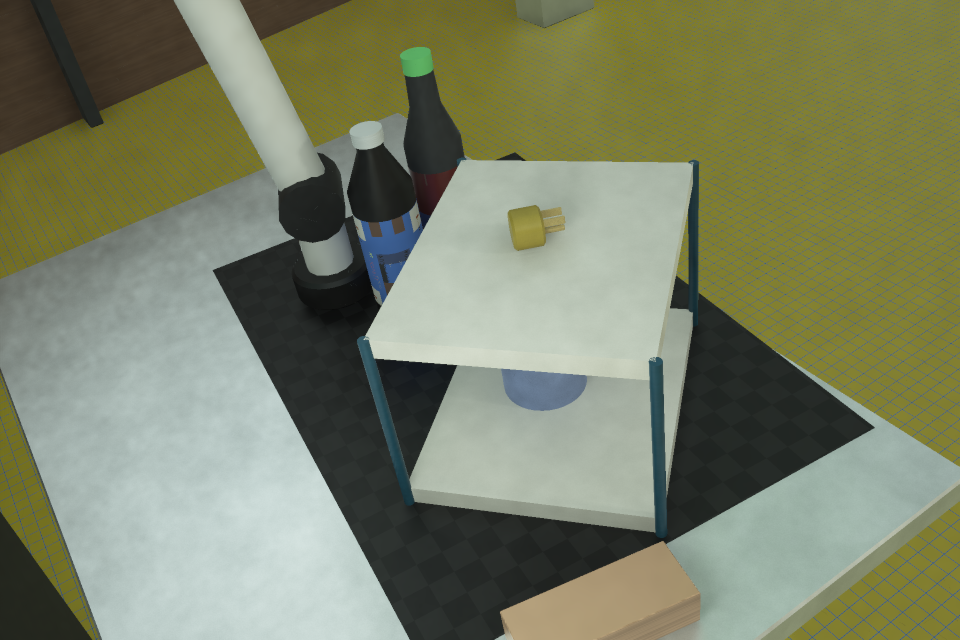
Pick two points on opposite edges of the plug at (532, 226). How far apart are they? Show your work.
Physical size: about 4.3 cm
Endpoints: (510, 231), (564, 220)
Size in pixels = sqrt((564 - 510)^2 + (231 - 220)^2) = 55 px
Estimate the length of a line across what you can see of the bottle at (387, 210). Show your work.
Physical size: about 6.2 cm
Endpoints: (354, 220), (416, 203)
Size in pixels = sqrt((416 - 354)^2 + (220 - 203)^2) = 64 px
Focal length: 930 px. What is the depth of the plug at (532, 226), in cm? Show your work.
Distance = focal length * physical size / size in pixels = 930 * 4.3 / 55 = 72.7 cm
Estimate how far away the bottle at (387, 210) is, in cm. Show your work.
Distance = focal length * physical size / size in pixels = 930 * 6.2 / 64 = 90.1 cm
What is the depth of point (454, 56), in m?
3.188
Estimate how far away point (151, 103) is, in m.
3.246
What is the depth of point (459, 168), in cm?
82.3
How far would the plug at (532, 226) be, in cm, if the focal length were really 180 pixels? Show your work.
Distance = focal length * physical size / size in pixels = 180 * 4.3 / 55 = 14.1 cm
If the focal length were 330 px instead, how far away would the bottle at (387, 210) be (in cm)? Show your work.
Distance = focal length * physical size / size in pixels = 330 * 6.2 / 64 = 32.0 cm
